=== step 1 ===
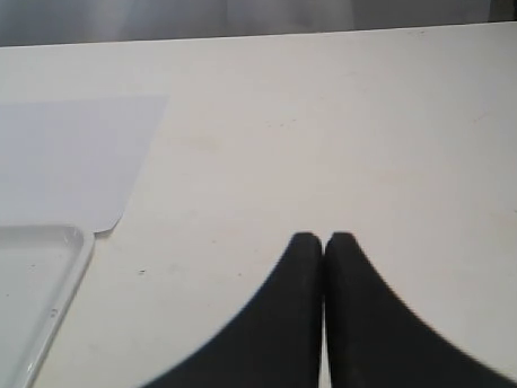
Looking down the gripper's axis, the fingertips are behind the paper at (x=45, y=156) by 35 cm.
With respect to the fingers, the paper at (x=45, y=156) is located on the left.
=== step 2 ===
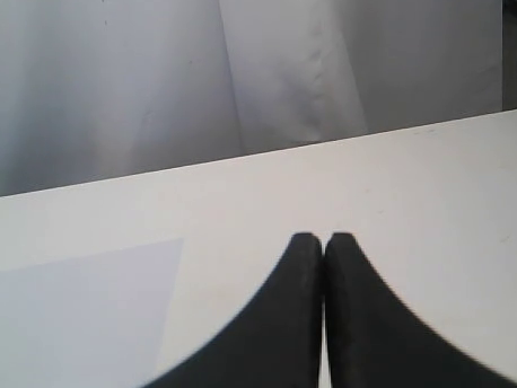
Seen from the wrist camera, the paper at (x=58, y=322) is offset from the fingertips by 22 cm to the left.
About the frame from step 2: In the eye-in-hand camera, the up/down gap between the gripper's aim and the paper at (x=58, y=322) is 23 cm down.
